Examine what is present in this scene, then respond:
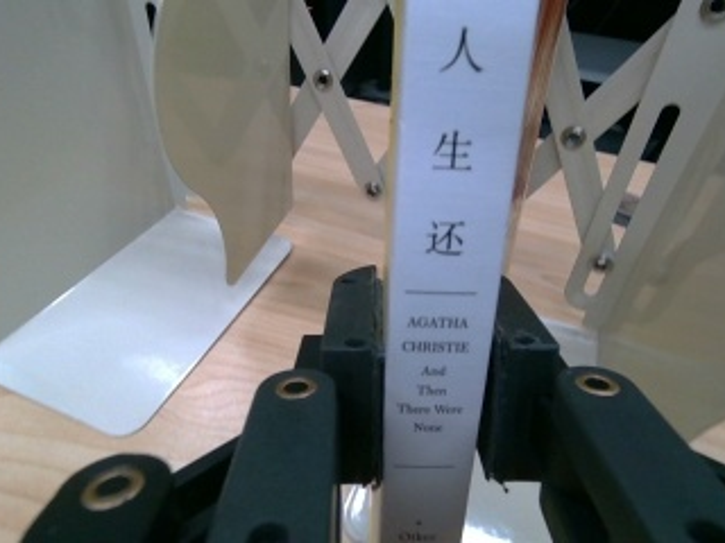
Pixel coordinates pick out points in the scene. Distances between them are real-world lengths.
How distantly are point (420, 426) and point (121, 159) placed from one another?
23.9 centimetres

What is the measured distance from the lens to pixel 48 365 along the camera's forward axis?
0.214 meters

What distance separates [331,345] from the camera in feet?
0.249

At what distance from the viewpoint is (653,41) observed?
16.5cm

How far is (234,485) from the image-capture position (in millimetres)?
52

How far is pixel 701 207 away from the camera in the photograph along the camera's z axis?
18.8cm

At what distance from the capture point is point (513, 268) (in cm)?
27.8

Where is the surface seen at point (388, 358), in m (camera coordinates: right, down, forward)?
(0.004, 0.013, 0.071)

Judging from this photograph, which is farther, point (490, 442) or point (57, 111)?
point (57, 111)

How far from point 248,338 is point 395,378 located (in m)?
0.170

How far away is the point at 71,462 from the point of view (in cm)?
18.3

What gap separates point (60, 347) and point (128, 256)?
64mm

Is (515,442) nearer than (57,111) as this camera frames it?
Yes

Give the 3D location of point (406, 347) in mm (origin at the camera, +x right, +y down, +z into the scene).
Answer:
(6, 11, 71)

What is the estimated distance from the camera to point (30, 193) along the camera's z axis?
0.216 meters

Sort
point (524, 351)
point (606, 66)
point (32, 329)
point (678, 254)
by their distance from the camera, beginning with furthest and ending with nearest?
point (606, 66), point (32, 329), point (678, 254), point (524, 351)

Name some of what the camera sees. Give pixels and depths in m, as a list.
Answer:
- book (454,204): 0.063 m

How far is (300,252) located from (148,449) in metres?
0.129
